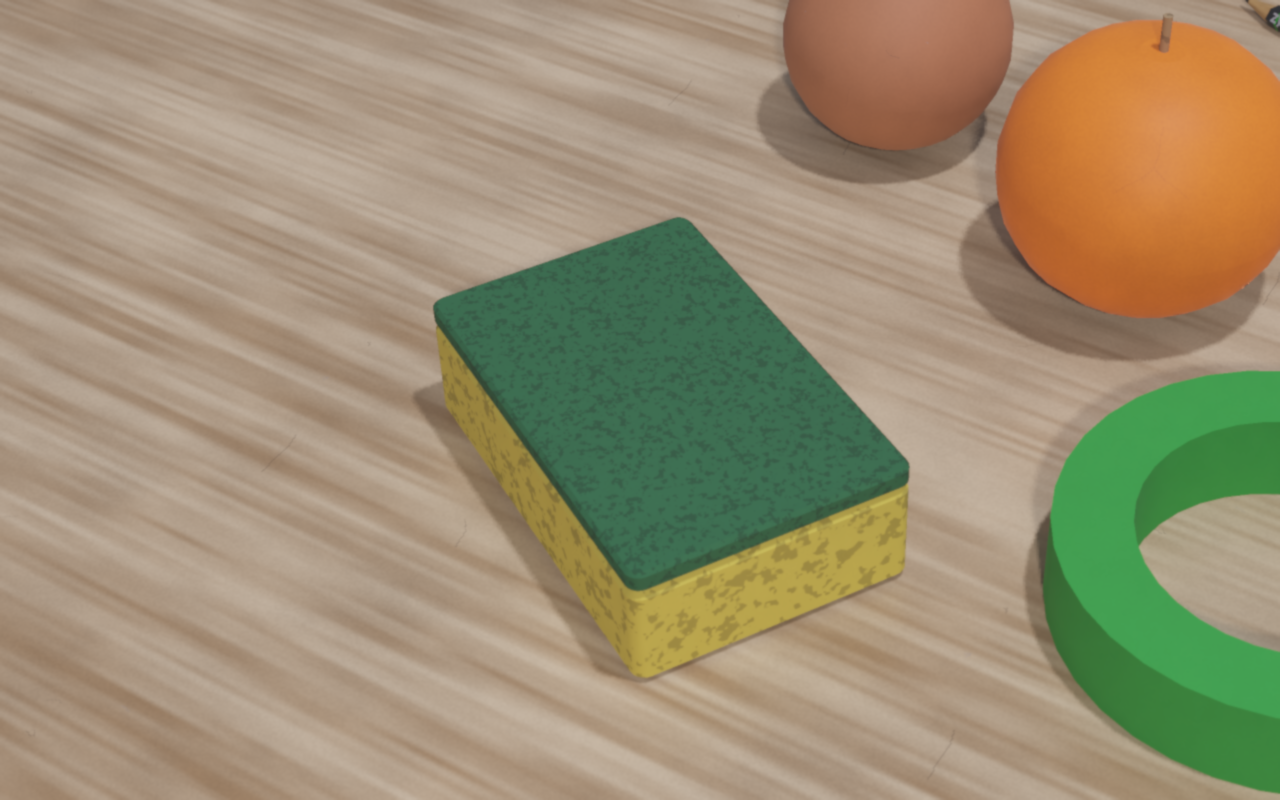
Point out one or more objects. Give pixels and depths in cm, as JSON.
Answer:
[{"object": "sponge", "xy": [671, 443], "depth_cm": 53.2}]

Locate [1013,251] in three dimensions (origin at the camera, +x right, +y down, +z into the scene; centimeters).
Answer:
(10.5, -4.2, 63.8)

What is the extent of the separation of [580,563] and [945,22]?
200mm

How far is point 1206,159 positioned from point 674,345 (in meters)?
0.139

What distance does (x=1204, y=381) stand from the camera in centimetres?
55.8

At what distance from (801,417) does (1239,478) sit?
0.366 ft

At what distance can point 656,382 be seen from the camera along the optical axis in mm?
549

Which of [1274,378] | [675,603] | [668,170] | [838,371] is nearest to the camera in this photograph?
[675,603]

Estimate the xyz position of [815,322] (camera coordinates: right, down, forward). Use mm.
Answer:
(48, -21, 619)

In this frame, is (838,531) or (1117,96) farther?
(1117,96)

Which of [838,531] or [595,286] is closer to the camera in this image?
[838,531]

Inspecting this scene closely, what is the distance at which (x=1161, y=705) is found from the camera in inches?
19.42

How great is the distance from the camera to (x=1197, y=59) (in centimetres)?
57.6

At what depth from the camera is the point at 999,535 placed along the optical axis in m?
0.555

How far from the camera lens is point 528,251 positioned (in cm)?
64.8

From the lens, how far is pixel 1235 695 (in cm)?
48.2

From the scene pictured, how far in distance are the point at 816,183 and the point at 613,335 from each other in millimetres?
128

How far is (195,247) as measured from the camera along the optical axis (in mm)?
656
